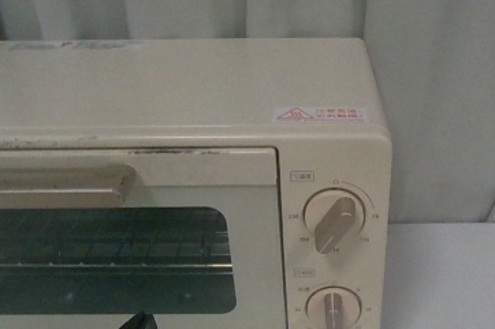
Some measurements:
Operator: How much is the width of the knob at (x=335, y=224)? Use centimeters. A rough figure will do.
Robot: ~3 centimeters
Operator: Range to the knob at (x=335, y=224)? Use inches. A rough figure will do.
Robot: ~12 inches
